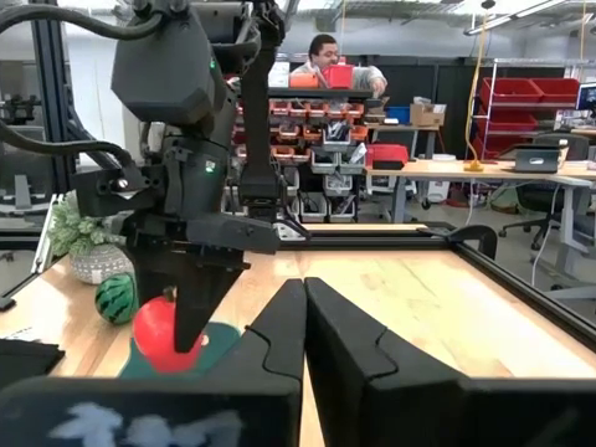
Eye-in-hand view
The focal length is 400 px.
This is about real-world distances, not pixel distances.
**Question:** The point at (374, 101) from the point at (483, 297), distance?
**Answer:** 2.03 m

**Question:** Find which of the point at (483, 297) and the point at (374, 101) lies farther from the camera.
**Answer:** the point at (374, 101)

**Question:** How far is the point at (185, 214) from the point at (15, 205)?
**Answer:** 3.38 m

